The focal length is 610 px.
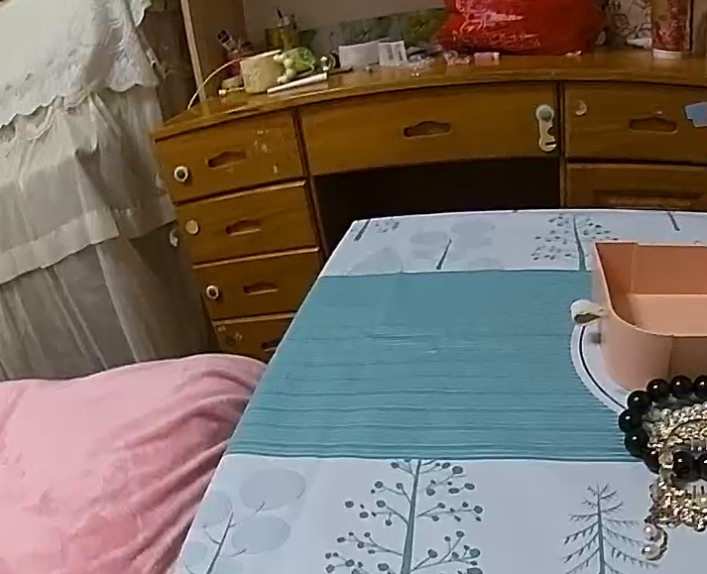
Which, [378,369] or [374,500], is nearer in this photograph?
[374,500]

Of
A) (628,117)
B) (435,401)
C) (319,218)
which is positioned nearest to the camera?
(435,401)

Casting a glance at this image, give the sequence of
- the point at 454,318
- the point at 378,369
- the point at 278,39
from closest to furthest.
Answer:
the point at 378,369 → the point at 454,318 → the point at 278,39

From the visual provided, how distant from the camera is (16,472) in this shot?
2.208 ft

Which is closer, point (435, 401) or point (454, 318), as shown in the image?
point (435, 401)

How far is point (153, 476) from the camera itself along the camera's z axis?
2.004 ft

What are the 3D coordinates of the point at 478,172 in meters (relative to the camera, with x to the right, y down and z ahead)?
(0.244, -0.240, 1.235)

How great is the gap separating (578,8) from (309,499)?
118.0 centimetres

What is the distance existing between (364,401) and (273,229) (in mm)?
968

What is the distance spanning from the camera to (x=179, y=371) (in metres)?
0.754

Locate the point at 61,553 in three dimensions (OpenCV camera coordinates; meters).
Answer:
(-0.318, 0.239, 0.539)

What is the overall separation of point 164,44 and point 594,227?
1.235 meters

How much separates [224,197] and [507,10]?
69.4 centimetres

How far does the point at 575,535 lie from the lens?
275mm

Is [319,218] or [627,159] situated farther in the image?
[319,218]

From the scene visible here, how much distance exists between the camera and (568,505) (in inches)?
11.57

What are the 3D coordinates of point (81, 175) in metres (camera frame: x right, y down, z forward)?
(-0.615, -0.278, 1.266)

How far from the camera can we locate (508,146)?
113.2 centimetres

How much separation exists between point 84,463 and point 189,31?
1138 millimetres

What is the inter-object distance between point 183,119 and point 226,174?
0.605 ft

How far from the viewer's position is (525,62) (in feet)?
3.766

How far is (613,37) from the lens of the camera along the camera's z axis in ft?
4.358

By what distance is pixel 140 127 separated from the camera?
1.398m
